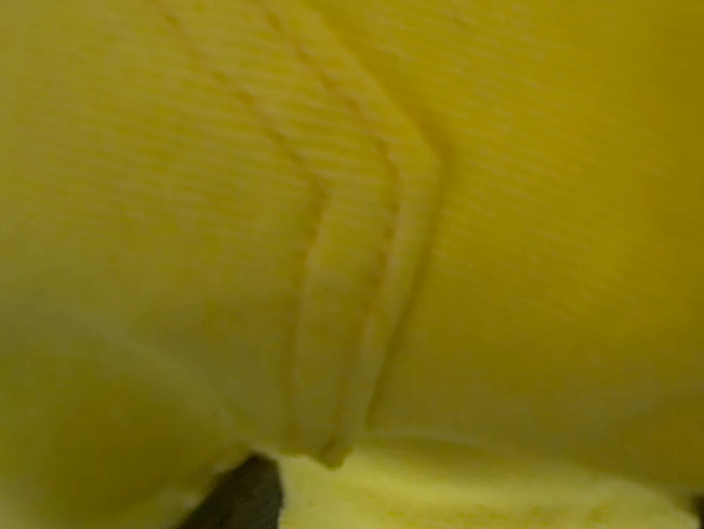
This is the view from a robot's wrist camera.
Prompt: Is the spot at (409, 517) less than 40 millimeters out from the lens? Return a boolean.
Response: false

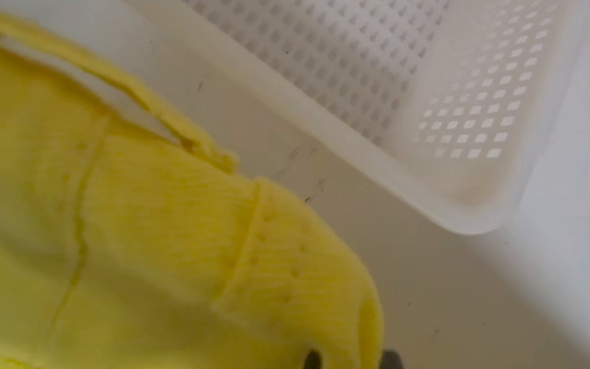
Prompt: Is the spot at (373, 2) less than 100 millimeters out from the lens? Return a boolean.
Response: false

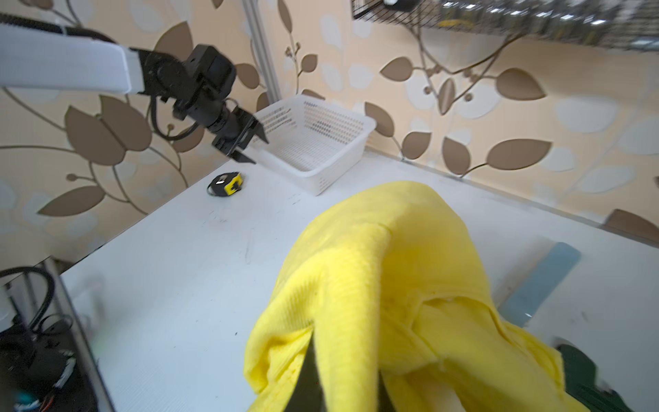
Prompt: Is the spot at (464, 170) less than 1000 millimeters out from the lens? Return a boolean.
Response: true

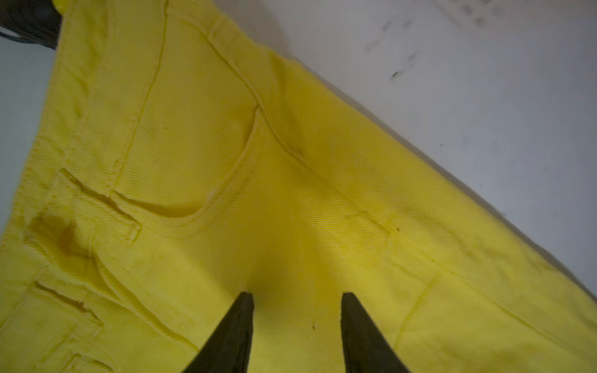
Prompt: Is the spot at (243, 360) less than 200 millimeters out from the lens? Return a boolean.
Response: true

